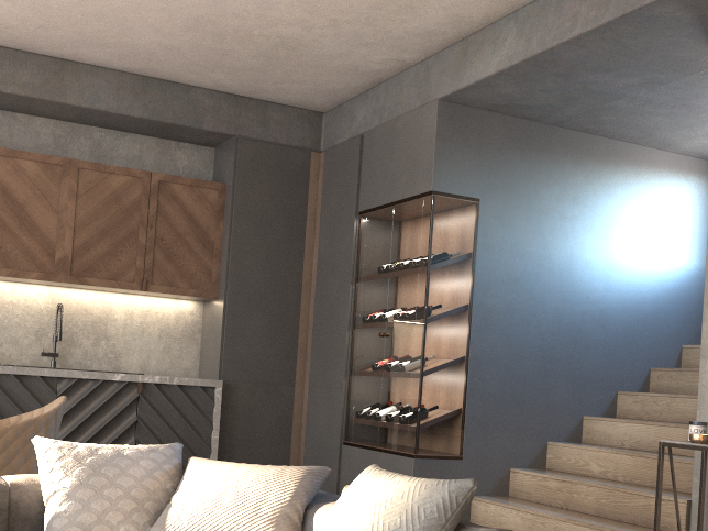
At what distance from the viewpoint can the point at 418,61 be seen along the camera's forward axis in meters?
6.30

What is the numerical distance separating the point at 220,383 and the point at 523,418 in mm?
2202

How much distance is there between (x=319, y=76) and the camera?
6.75 m

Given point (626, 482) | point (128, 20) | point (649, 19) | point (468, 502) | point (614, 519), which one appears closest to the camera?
point (468, 502)

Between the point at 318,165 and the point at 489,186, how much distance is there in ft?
5.87

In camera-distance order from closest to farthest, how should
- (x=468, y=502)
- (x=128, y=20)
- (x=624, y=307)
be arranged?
(x=468, y=502), (x=128, y=20), (x=624, y=307)

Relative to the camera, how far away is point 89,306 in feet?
23.5

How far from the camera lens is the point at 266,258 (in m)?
7.28

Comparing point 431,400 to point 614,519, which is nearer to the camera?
point 614,519

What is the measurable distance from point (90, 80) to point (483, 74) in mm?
2825

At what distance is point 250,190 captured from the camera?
7.27 m

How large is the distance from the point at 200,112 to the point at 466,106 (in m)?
2.09

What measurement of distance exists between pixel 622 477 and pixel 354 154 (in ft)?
9.59

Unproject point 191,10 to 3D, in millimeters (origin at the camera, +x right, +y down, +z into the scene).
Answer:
(-926, -1447, 5736)

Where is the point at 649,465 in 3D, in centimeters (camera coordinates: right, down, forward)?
(167, 113, 538)

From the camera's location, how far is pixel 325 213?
7327 mm

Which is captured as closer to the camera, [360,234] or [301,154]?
[360,234]

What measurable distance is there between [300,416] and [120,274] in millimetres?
1688

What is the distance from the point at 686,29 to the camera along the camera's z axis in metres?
4.69

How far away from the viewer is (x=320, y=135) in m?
7.58

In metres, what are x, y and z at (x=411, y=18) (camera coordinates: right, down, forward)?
(0.32, -1.38, 5.61)

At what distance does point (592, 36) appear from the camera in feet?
16.0

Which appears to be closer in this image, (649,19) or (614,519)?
(649,19)
